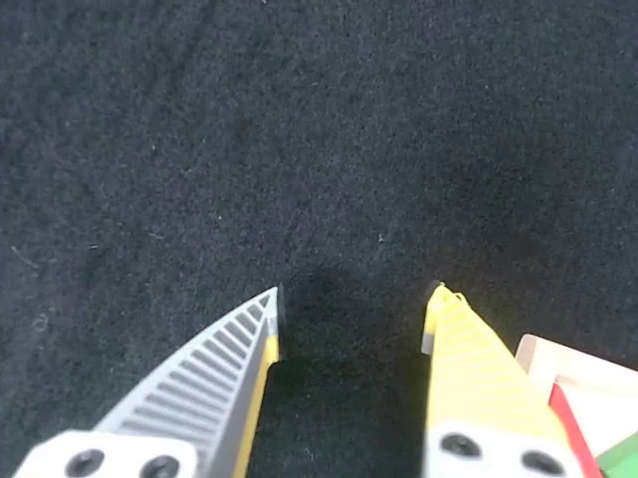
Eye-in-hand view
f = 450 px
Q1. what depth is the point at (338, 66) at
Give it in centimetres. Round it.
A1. Somewhere near 15 cm.

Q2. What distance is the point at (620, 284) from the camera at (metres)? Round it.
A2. It's roughly 0.16 m from the lens.

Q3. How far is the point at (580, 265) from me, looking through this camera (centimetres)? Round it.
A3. Looks like 16 cm.

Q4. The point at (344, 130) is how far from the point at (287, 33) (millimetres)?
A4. Somewhere around 35 mm.

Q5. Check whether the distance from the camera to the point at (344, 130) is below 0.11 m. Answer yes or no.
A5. No.

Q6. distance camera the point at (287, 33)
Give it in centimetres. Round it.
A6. I'd say 14 cm.

